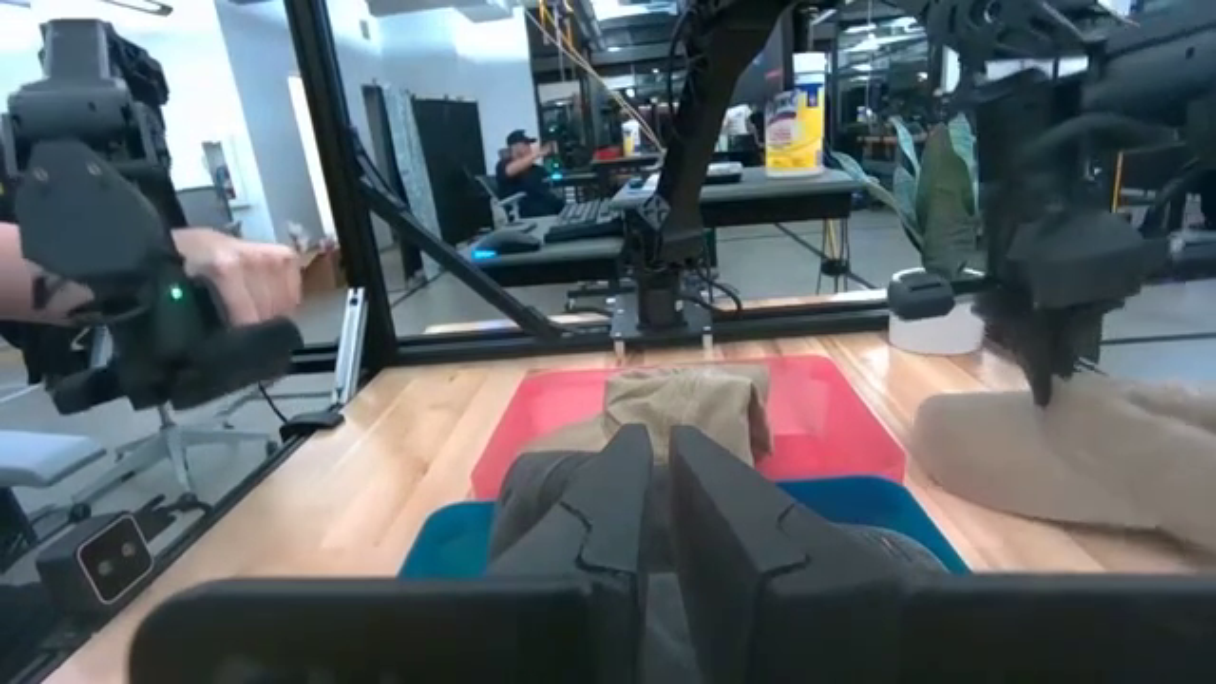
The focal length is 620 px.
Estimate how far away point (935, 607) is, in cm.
3.8
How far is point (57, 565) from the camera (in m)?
0.365
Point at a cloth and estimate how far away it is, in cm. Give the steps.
Position in the image: (1099, 458)
Opposite edges: (1058, 521), (1084, 377)
Apparent span = √((1084 - 1058)² + (521 - 377)²) = 146 px
Actual span ≈ 9.6 cm
Depth = focal length × actual span / apparent span = 620 × 9.6 / 146 = 40.8 cm
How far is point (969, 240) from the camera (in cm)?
60.2
